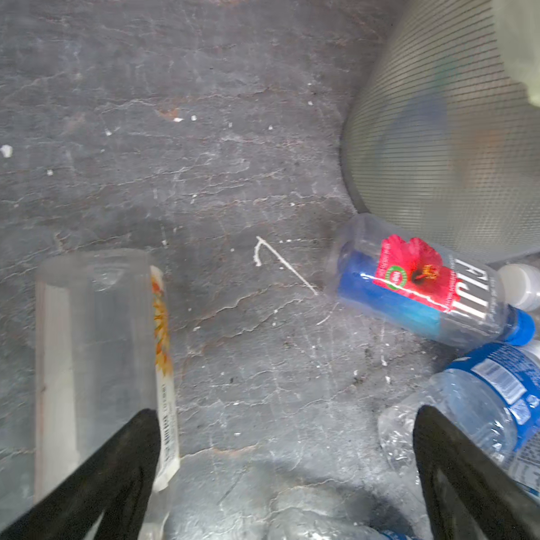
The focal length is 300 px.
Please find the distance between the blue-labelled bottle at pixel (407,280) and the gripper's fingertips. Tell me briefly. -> The distance separating the blue-labelled bottle at pixel (407,280) from the fingertips is 5.8 in.
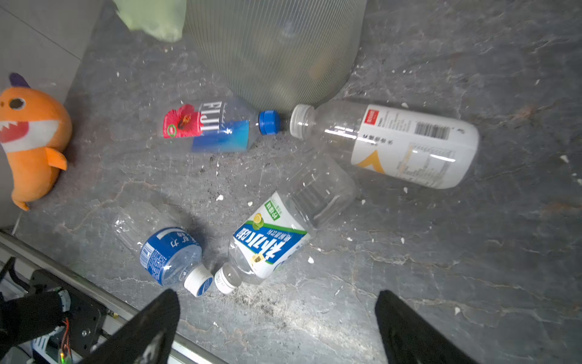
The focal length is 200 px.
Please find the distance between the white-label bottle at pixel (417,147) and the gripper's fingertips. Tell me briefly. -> The distance separating the white-label bottle at pixel (417,147) from the fingertips is 7.2 in.
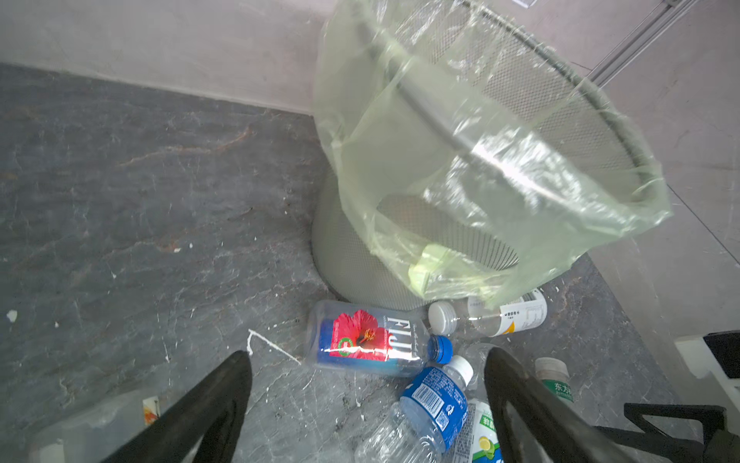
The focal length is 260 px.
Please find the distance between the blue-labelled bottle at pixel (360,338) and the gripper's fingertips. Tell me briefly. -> The distance separating the blue-labelled bottle at pixel (360,338) from the fingertips is 7.3 in.
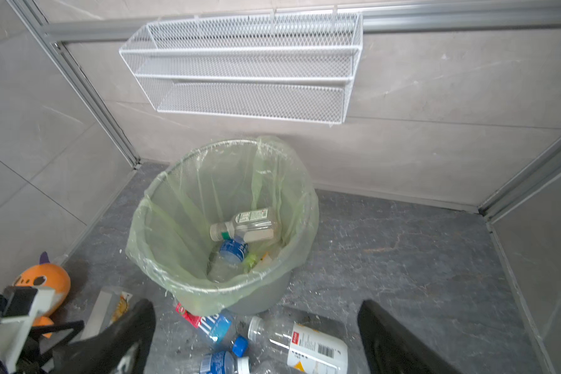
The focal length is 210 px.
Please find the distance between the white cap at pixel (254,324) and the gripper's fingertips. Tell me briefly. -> The distance separating the white cap at pixel (254,324) from the fingertips is 15.4 in.
